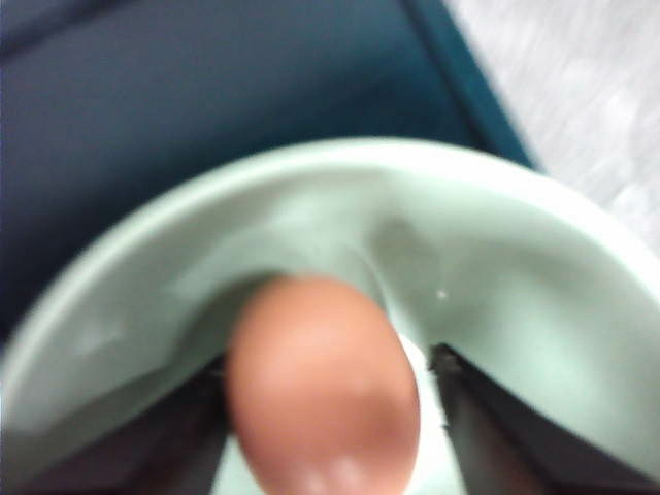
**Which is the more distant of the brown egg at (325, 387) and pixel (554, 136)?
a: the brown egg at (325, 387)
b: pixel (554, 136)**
b

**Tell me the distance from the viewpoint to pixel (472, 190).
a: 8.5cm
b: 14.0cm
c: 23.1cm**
a

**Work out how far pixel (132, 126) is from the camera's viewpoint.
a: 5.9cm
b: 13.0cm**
b

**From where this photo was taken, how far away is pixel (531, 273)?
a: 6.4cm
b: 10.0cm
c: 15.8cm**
b

